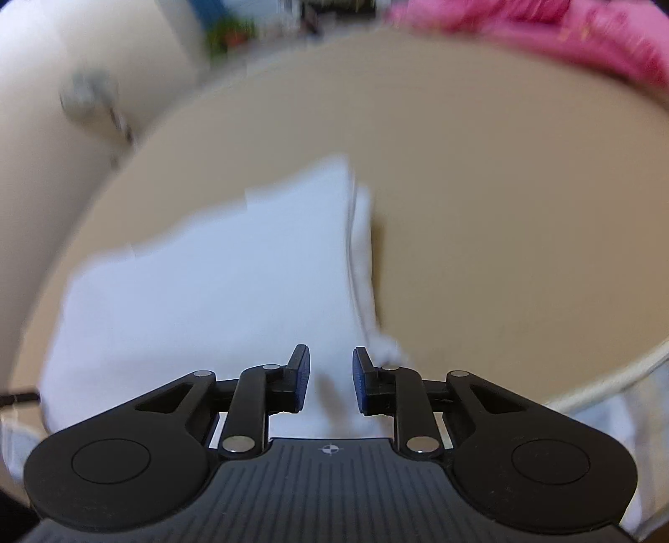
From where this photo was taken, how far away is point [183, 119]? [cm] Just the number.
103.4
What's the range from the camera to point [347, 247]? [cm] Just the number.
23.3
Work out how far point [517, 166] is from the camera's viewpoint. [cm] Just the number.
29.2
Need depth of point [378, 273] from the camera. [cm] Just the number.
25.2
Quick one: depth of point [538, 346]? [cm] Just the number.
17.9
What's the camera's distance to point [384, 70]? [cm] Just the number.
63.3
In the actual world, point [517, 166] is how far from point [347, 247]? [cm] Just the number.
22.9
